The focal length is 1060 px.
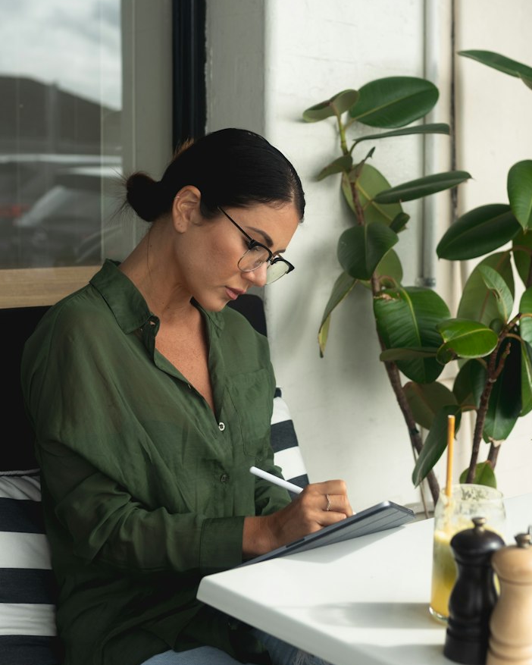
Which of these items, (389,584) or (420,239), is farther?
(420,239)

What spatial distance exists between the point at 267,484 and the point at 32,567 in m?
0.45

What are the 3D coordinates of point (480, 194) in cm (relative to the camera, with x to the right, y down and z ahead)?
(61, -39, 299)

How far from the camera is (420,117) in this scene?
8.68ft

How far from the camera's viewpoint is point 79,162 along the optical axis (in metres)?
2.38

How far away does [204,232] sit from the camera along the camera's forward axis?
1.72 metres

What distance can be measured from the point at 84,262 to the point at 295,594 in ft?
4.20

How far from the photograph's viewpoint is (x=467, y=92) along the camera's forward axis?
2.93 m

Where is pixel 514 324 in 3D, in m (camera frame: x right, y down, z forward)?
(0.53, -0.02, 2.24)

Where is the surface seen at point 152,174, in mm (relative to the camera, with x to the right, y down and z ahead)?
(-267, -371, 2513)

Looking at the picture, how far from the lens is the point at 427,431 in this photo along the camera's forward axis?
9.45 feet

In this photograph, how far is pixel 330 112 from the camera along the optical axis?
241 centimetres

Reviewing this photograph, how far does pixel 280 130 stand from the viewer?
96.3 inches

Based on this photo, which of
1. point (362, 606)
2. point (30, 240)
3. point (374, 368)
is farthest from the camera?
point (374, 368)

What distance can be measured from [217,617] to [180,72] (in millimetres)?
1426

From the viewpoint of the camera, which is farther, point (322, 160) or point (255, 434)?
point (322, 160)

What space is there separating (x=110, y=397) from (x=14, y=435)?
249 millimetres

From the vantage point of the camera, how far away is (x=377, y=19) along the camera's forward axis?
2672 mm

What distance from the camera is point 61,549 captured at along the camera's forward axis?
1645mm

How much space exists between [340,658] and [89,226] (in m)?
1.47

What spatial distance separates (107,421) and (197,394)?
0.63 ft

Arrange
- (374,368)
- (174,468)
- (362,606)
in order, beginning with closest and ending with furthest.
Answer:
1. (362,606)
2. (174,468)
3. (374,368)
